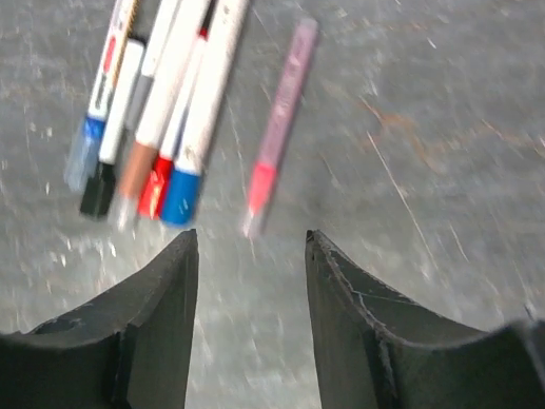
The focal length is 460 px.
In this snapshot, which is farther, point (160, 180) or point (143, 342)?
point (160, 180)

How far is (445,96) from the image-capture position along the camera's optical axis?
0.241m

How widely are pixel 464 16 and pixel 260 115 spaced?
0.387 feet

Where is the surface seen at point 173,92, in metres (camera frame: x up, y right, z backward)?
(0.060, -0.053, -0.238)

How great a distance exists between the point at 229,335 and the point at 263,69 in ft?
0.493

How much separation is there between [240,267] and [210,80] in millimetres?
103

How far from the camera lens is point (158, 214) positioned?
0.248 meters

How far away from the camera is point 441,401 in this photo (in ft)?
0.159

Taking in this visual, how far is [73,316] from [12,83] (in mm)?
231

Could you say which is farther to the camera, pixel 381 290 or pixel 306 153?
pixel 306 153

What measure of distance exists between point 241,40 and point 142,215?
112mm

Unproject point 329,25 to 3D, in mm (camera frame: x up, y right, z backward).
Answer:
(96, 30, -242)

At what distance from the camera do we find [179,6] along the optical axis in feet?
0.765

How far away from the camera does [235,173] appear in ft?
0.829

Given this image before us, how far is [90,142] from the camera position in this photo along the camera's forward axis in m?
0.248

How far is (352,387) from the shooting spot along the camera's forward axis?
0.075 m

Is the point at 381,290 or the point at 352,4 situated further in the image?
the point at 352,4

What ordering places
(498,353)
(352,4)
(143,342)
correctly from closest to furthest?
(498,353) → (143,342) → (352,4)

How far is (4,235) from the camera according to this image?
0.870ft

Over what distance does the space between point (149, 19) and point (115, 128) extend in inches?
2.49

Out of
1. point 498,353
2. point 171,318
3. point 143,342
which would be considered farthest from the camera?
point 171,318

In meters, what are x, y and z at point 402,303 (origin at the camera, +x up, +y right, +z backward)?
(-0.019, 0.025, -0.090)

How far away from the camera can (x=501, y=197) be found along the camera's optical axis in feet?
0.799
